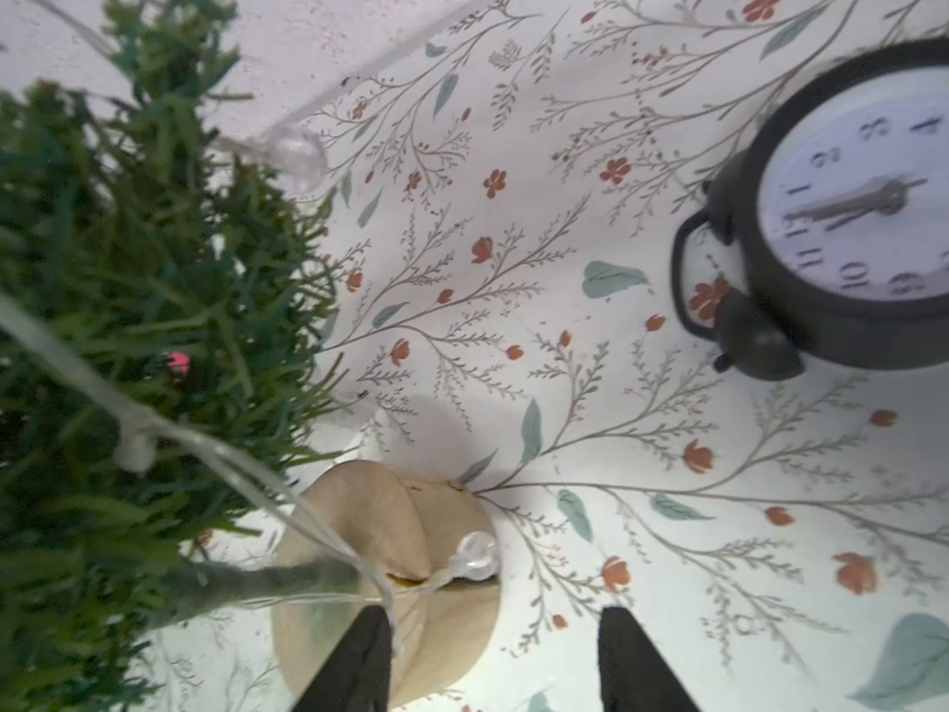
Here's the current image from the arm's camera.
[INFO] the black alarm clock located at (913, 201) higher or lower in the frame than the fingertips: higher
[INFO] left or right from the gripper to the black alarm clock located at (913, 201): right
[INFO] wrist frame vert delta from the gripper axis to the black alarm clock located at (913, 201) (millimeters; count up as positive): +64
